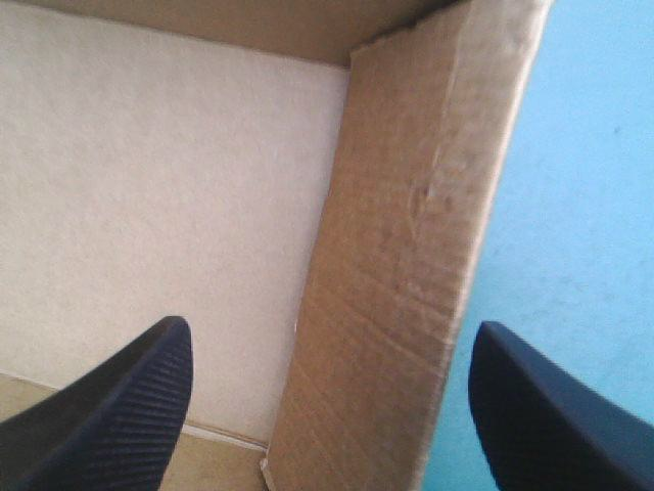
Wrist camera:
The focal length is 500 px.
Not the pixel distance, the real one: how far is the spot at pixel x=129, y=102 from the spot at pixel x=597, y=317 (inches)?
9.2 in

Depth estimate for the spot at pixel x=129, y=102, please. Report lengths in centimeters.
24.1 cm

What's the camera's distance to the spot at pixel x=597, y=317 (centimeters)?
22.3 cm

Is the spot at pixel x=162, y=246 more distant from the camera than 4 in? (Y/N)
Y

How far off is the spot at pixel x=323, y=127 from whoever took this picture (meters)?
0.230 m

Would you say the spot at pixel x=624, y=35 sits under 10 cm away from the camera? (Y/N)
N

